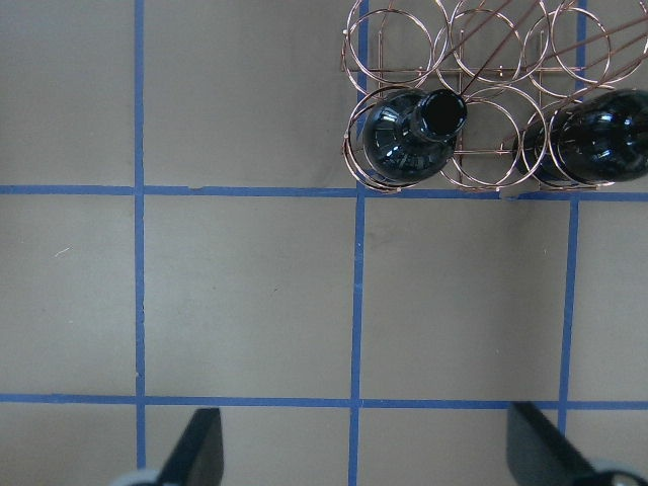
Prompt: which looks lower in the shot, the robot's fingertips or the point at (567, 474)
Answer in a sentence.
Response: The point at (567, 474) is lower in the shot.

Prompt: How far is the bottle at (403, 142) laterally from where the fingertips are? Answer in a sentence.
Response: Measured left/right from the fingertips, the bottle at (403, 142) sits 4.2 cm to the right.

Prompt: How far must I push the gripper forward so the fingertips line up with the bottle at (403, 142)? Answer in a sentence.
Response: Counting only the direction the gripper points, the bottle at (403, 142) is ahead of the jaw tips by 18.3 cm.

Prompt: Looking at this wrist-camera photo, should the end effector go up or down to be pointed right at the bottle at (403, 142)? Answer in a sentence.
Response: Pointing the TCP at the bottle at (403, 142) means moving it in the image up.

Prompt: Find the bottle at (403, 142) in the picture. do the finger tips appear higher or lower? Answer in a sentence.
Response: In the picture, the finger tips appear lower than the bottle at (403, 142).

